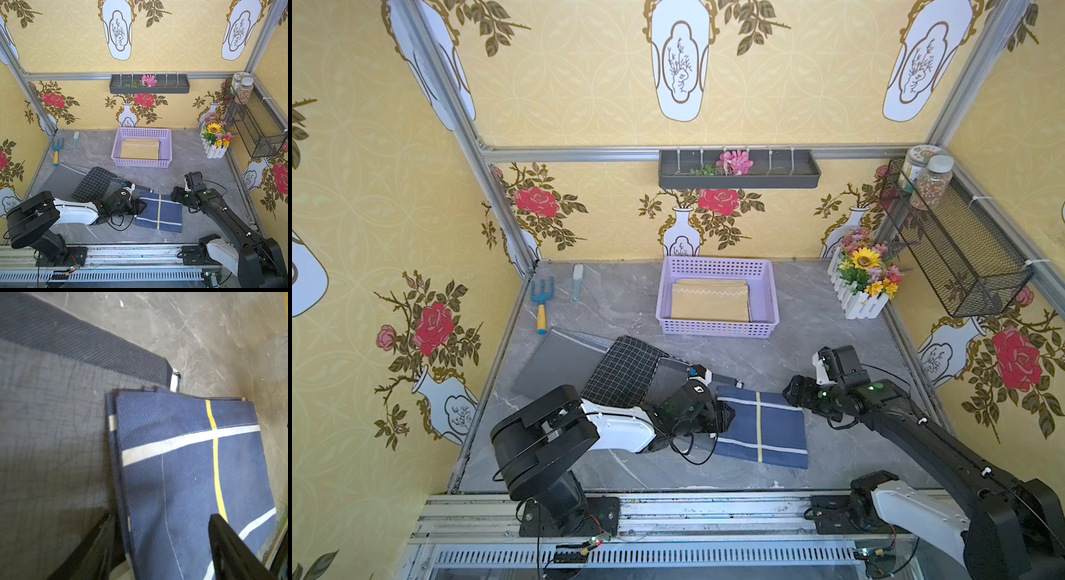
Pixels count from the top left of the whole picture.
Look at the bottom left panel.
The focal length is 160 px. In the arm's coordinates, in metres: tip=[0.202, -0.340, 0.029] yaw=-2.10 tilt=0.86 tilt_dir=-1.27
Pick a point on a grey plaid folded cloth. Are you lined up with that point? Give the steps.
Grey plaid folded cloth: pixel (15, 441)
Spot straight below the gripper: (150, 517)
Error right in the picture ≈ -0.069 m
Error up in the picture ≈ 0.043 m
Picture right, in the arm's axes = (cos(yaw), sin(yaw)) = (cos(-2.10), sin(-2.10)) = (-0.505, -0.863)
Picture up, in the arm's axes = (-sin(yaw), cos(yaw)) = (0.863, -0.505)
Move = error right × picture right + error up × picture up = -0.069 × (-0.505, -0.863) + 0.043 × (0.863, -0.505) = (0.072, 0.038) m
Target = tip + move = (0.202, -0.340) + (0.072, 0.038) = (0.274, -0.302) m
Distance to move = √(0.072² + 0.038²) = 0.081 m
Lined up (within 0.02 m)? 0.081 ≥ 0.02, so no
